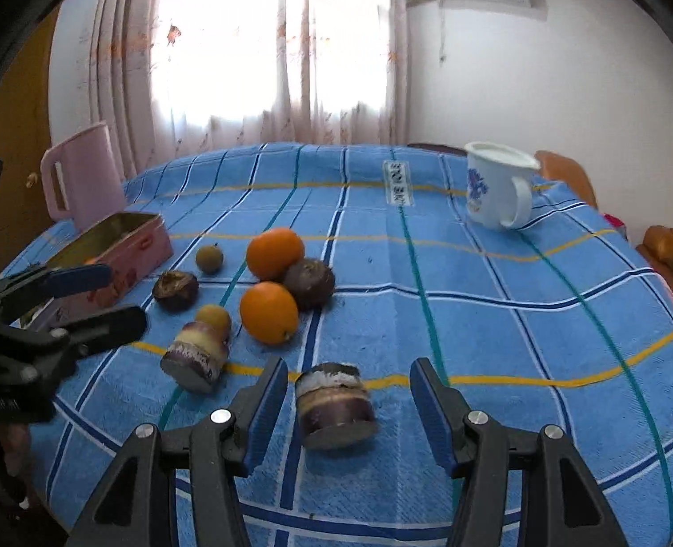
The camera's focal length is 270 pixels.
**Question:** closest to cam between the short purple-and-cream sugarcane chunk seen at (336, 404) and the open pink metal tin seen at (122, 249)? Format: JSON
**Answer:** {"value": "short purple-and-cream sugarcane chunk"}

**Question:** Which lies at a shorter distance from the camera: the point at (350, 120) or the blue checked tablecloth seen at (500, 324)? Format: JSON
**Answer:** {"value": "blue checked tablecloth seen at (500, 324)"}

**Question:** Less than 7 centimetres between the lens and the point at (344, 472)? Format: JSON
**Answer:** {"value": false}

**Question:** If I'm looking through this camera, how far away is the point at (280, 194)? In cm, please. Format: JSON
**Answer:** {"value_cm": 38.6}

